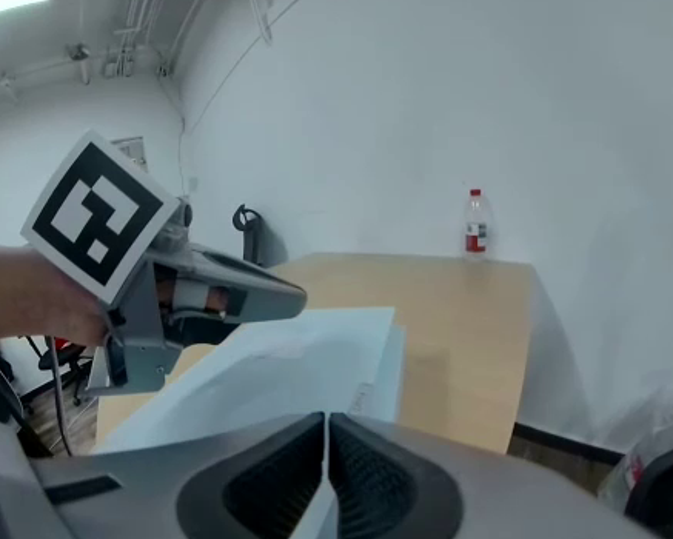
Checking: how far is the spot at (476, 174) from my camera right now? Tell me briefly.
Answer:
Around 670 mm.
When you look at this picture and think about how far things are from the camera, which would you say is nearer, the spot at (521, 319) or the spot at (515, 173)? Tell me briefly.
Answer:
The spot at (521, 319) is nearer.
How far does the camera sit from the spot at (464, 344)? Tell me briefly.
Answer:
326 mm from the camera.
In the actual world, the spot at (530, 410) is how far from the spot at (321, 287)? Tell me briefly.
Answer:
~963 mm
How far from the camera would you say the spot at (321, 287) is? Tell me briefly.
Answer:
Maybe 708 mm.
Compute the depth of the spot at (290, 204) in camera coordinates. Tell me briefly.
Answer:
I'd say 1316 mm.
